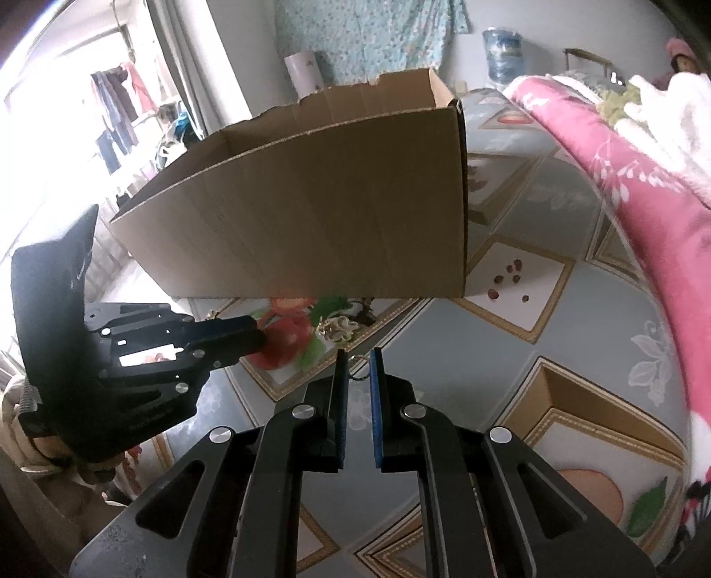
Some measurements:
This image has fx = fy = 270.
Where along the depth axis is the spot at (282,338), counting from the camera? Roughly 7.0 inches.
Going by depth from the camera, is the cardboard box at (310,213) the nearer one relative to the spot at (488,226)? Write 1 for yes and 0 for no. 1
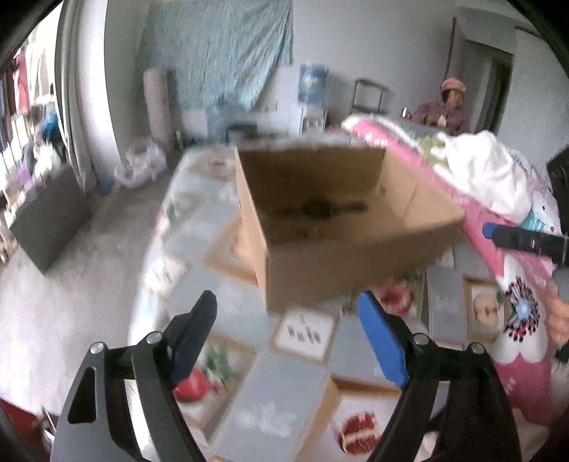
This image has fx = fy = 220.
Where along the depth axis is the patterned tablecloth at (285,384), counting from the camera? Roughly 7.7 inches.
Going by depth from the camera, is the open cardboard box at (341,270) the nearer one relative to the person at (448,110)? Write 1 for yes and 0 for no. 1
